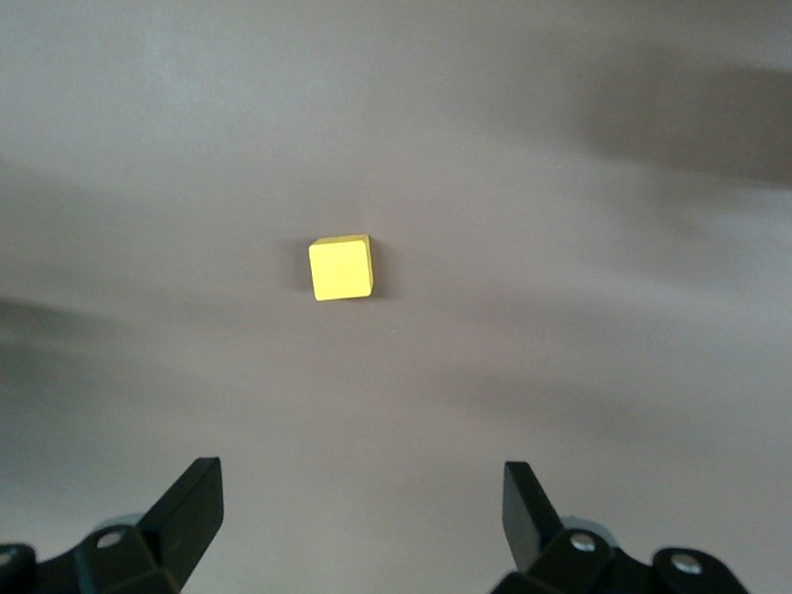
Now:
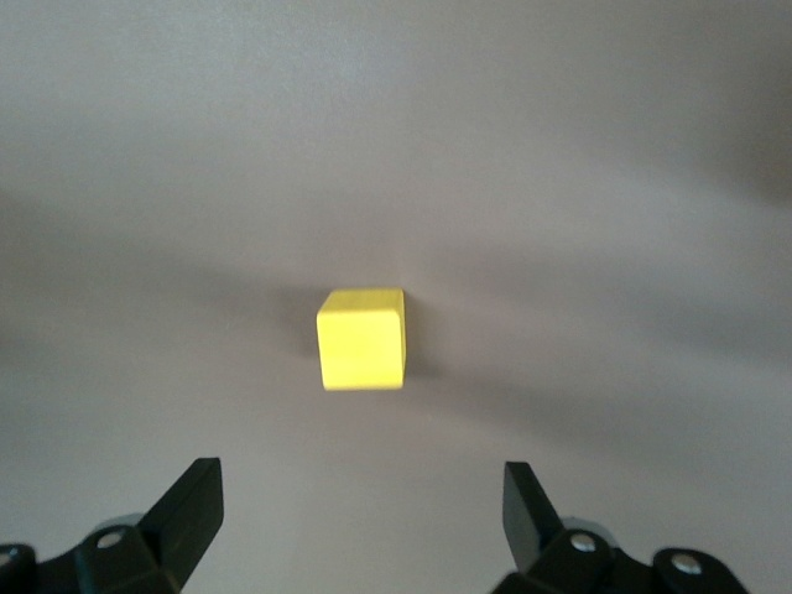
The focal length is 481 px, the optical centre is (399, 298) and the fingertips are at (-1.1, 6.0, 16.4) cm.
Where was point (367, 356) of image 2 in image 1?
[345, 275]
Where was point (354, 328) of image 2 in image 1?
[335, 254]
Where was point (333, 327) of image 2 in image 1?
[321, 254]
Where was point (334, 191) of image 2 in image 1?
[315, 166]
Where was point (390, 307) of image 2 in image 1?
[359, 239]
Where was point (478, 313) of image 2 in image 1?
[423, 249]
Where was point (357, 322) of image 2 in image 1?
[337, 249]
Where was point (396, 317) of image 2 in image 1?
[364, 246]
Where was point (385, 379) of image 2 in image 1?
[359, 292]
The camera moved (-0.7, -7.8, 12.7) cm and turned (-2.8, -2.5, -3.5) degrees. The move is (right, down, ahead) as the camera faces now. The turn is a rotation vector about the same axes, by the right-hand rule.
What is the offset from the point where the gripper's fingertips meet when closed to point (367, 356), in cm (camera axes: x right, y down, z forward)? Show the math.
Same point in image 1: (345, 275)
Lens distortion: small
Corrected for the turn = (345, 275) rotated by (2.8, 2.5, 3.5) degrees = (368, 249)
Shift in y = 249 − 356 = -107 px
Pixels from centre = 249 − 298 = -49 px
Depth = (focal length × move down − pixels from centre × move ahead) ÷ shift = (481 × (-7.8) − (-49) × 12.7) ÷ (-107) = (-3751.8 − (-622.3)) ÷ (-107) = -3129.5 ÷ (-107) = 29.2 cm
Right of the camera = (x − centre x) × depth ÷ focal length = (367 − 399) × 29.2 ÷ 481 = -1.9 cm
Down from the camera = (y − centre y) × depth ÷ focal length = (356 − 298) × 29.2 ÷ 481 = 3.5 cm
Offset = (right, down, depth) − fingertips = (-1.9, 3.5, 29.2) − (-1.1, 6.0, 16.4) = (-0.8, -2.5, 12.8) cm
Would the fingertips close on that exact spot? no
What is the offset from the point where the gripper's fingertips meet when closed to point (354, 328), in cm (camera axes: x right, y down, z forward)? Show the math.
Same point in image 1: (335, 254)
Lens distortion: small
Corrected for the turn = (335, 254) rotated by (2.8, 2.5, 3.5) degrees = (359, 227)
Shift in y = 227 − 328 = -101 px
Pixels from centre = 227 − 298 = -71 px
Depth = (focal length × move down − pixels from centre × move ahead) ÷ shift = (481 × (-7.8) − (-71) × 12.7) ÷ (-101) = (-3751.8 − (-901.7)) ÷ (-101) = -2850.1 ÷ (-101) = 28.2 cm
Right of the camera = (x − centre x) × depth ÷ focal length = (354 − 399) × 28.2 ÷ 481 = -2.6 cm
Down from the camera = (y − centre y) × depth ÷ focal length = (328 − 298) × 28.2 ÷ 481 = 1.8 cm
Offset = (right, down, depth) − fingertips = (-2.6, 1.8, 28.2) − (-1.1, 6.0, 16.4) = (-1.5, -4.2, 11.8) cm
Would the fingertips close on that exact spot? no
